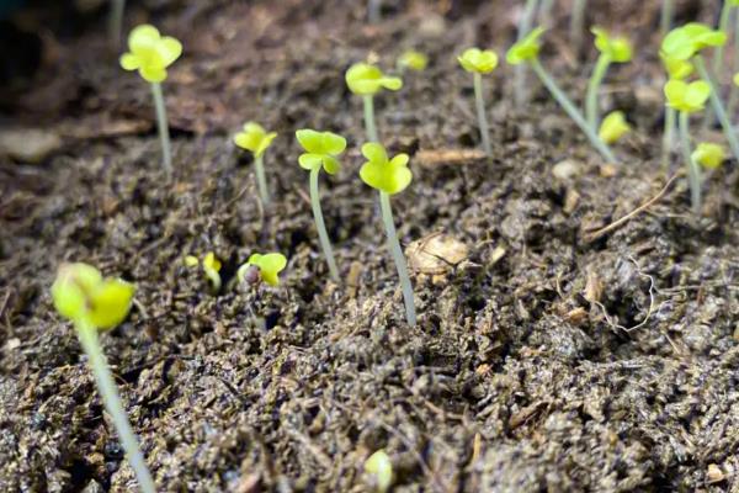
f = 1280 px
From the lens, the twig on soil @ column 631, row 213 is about 10 in away.
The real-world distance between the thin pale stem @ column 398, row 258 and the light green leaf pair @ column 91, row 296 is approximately 2 in.
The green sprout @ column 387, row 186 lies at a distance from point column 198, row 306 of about 2 in.
